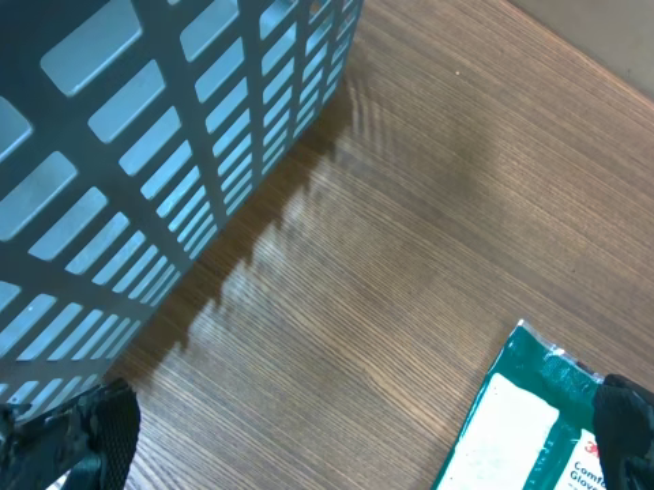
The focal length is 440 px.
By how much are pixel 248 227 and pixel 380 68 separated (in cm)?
19.4

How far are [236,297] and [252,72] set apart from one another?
0.18m

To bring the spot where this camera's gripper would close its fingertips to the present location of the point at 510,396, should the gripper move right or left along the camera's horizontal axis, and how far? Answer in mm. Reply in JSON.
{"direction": "right", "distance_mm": 128}

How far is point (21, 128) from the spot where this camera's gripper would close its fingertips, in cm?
9.8

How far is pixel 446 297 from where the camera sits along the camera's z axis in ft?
1.11

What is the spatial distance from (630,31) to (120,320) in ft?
1.55

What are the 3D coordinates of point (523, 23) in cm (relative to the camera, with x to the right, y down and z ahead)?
(20.1, -22.7, 43.2)

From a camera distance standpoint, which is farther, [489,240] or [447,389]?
[489,240]

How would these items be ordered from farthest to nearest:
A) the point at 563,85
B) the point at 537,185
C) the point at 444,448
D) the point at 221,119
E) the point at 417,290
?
1. the point at 563,85
2. the point at 537,185
3. the point at 417,290
4. the point at 444,448
5. the point at 221,119

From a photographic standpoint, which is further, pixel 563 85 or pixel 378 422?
pixel 563 85

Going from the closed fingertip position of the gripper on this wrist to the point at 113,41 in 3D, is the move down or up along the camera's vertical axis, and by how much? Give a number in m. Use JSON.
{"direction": "up", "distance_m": 0.084}

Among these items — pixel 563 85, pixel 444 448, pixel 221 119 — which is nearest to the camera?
pixel 221 119

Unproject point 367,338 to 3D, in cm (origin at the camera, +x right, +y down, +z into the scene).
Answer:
(3.0, 6.9, 32.7)

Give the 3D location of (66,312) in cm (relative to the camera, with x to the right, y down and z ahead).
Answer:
(-10.0, 2.6, 18.0)

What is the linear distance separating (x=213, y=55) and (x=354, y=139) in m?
0.24

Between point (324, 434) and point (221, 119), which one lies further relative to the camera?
point (324, 434)

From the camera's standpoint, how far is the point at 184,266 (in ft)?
0.94

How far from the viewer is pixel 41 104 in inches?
4.18

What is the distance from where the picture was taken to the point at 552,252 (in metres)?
0.35

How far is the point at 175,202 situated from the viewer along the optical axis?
0.20 meters

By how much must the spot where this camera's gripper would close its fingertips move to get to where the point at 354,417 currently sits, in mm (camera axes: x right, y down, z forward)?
(11, 87, 214)

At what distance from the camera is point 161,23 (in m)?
0.12

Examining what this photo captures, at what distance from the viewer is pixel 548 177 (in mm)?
377

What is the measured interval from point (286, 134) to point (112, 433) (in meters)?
0.24

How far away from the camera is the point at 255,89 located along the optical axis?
0.674 ft

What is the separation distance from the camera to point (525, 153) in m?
0.38

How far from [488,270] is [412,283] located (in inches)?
2.56
